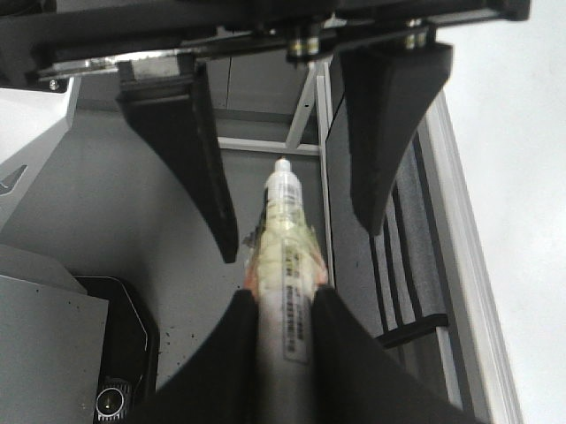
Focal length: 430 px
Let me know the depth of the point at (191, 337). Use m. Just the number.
1.021

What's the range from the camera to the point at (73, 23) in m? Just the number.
0.100

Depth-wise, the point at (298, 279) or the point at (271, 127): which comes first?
point at (298, 279)

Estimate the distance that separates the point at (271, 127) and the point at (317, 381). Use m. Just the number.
1.187

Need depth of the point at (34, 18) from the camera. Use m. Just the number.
0.099

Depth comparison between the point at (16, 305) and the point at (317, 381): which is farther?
point at (16, 305)

